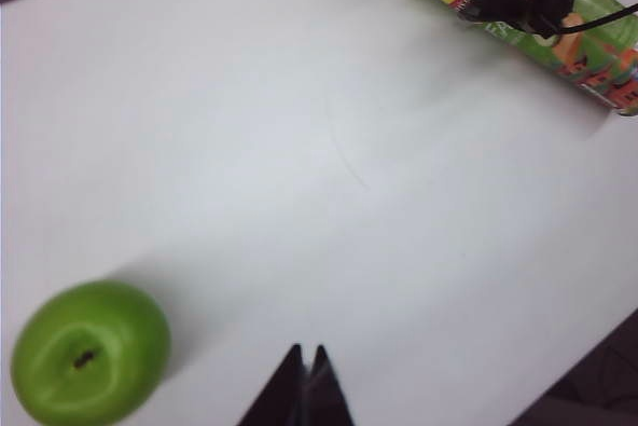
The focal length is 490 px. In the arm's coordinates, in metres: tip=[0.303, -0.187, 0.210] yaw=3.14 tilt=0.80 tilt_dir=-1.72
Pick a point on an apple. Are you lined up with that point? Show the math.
Apple: pixel (89, 356)
Going straight down, the gripper lands at: (281, 325)
Offset right in the picture ~ -0.101 m
Offset up in the picture ~ -0.014 m
Picture right, in the arm's axes = (cos(yaw), sin(yaw)) = (cos(3.14), sin(3.14)) = (-1.000, 0.002)
Picture up, in the arm's axes = (-sin(yaw), cos(yaw)) = (-0.002, -1.000)
Move = offset right * picture right + offset up * picture up = -0.101 * (-1.000, 0.002) + (-0.014) * (-0.002, -1.000) = (0.101, 0.014) m
New position = tip + move = (0.303, -0.187) + (0.101, 0.014) = (0.404, -0.173) m
Length of the move = sqrt(0.101**2 + 0.014**2) = 0.102 m
Lined up (within 0.02 m)? 0.102 >= 0.02, so no
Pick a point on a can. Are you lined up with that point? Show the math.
Can: pixel (623, 62)
Going straight down, the gripper lands at: (281, 325)
Offset right in the picture ~ 0.236 m
Offset up in the picture ~ 0.191 m
Picture right, in the arm's axes = (cos(yaw), sin(yaw)) = (cos(3.14), sin(3.14)) = (-1.000, 0.002)
Picture up, in the arm's axes = (-sin(yaw), cos(yaw)) = (-0.002, -1.000)
Move = offset right * picture right + offset up * picture up = 0.236 * (-1.000, 0.002) + 0.191 * (-0.002, -1.000) = (-0.236, -0.191) m
New position = tip + move = (0.303, -0.187) + (-0.236, -0.191) = (0.067, -0.378) m
Length of the move = sqrt((-0.236)**2 + (-0.191)**2) = 0.304 m
Lined up (within 0.02 m)? 0.304 >= 0.02, so no
